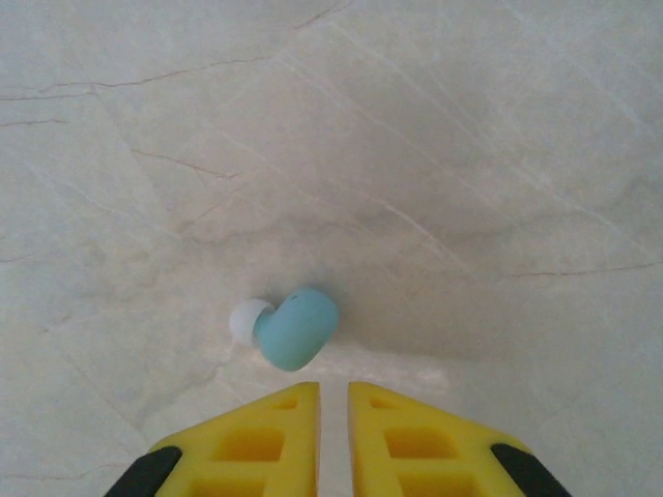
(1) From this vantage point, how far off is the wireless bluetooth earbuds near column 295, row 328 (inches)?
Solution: 3.8 inches.
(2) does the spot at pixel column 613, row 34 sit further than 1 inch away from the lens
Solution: Yep.
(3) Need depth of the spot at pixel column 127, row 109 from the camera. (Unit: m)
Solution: 0.098 metres.
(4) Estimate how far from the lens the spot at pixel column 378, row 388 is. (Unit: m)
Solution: 0.085 metres.
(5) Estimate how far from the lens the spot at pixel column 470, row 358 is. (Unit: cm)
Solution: 10.1 centimetres.
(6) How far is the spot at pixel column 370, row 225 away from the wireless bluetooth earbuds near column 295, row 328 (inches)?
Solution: 1.2 inches.
